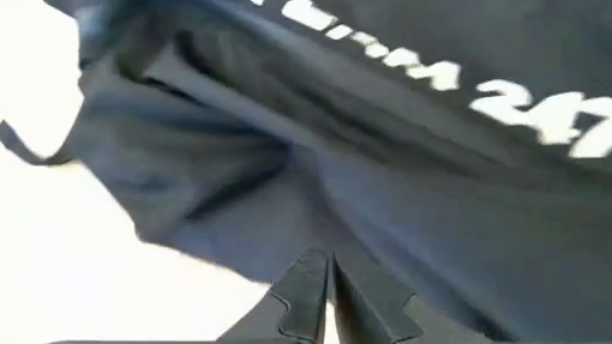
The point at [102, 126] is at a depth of 11.0 inches.
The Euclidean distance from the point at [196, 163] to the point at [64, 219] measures 5.5 inches.
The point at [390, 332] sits 2.4 inches from the camera.
